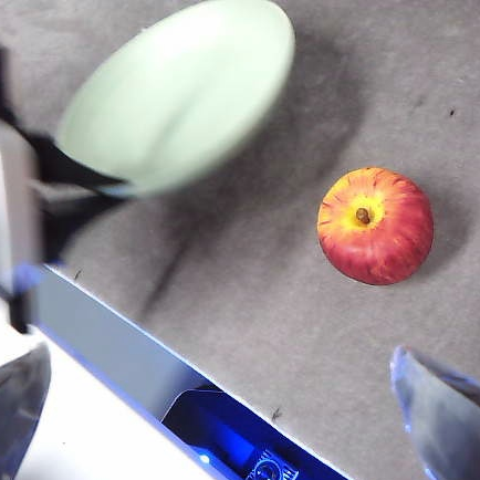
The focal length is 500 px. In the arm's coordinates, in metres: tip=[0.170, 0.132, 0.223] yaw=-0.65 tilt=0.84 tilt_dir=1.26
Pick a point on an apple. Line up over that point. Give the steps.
Apple: at (375, 225)
Spot straight below the gripper: (340, 432)
Gap right in the image: about 0.039 m
Gap up in the image: about 0.110 m
Image right, in the arm's axes = (cos(yaw), sin(yaw)) = (cos(-0.65), sin(-0.65)) = (0.796, -0.605)
Image up, in the arm's axes = (-sin(yaw), cos(yaw)) = (0.605, 0.796)
Move = gap right * image right + gap up * image up = 0.039 * (0.796, -0.605) + 0.110 * (0.605, 0.796) = (0.098, 0.064) m
Target = tip + move = (0.170, 0.132) + (0.098, 0.064) = (0.268, 0.196) m
Distance to move = sqrt(0.098^2 + 0.064^2) = 0.117 m
Lined up already (within 0.02 m)? 0.117 >= 0.02, so no
